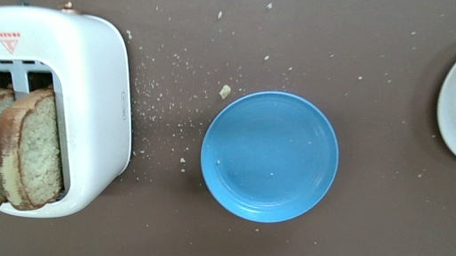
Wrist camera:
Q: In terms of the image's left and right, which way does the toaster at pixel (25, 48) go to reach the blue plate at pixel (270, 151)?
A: right
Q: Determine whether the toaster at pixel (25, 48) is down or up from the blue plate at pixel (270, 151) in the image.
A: up
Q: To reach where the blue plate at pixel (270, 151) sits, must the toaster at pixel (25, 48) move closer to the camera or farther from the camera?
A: farther
